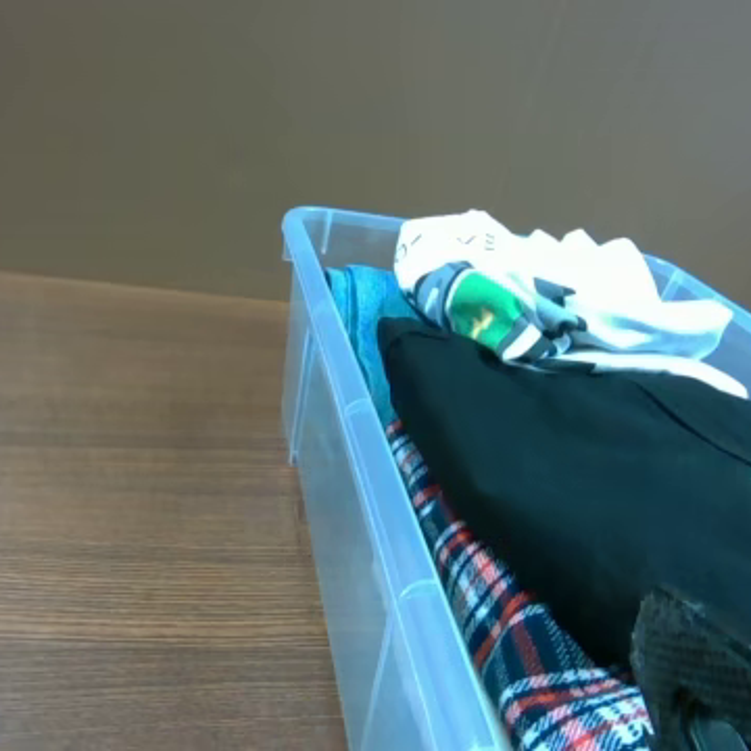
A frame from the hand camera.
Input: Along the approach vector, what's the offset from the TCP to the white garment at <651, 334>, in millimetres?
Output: 233 mm.
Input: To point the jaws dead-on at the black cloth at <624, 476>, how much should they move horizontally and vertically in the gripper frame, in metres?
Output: 0.111 m to the right, 0.064 m down.
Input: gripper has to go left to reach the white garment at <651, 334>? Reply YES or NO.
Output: NO.
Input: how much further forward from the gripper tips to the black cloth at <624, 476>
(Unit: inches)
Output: 5.1 in.
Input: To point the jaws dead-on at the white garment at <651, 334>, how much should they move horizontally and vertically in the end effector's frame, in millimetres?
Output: 165 mm to the right, 53 mm down.
